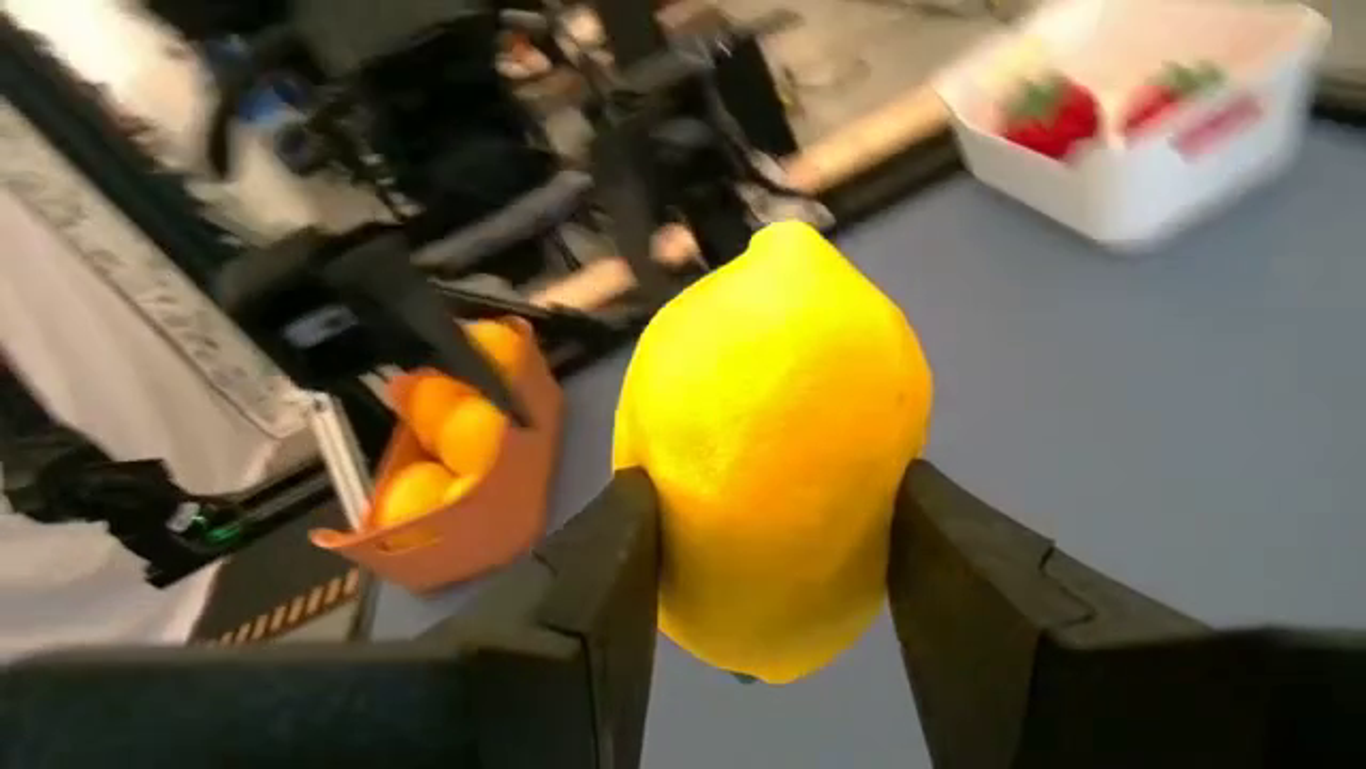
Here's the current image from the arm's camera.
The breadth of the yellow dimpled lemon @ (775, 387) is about 4.2 cm.
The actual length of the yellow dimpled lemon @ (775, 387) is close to 6.5 cm.
